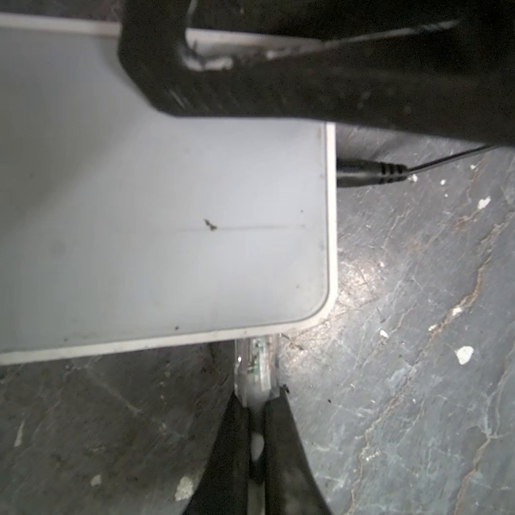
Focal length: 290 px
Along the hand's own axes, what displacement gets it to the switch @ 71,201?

left by 0.044m, up by 0.065m, forward by 0.005m

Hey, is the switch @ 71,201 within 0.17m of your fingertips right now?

yes

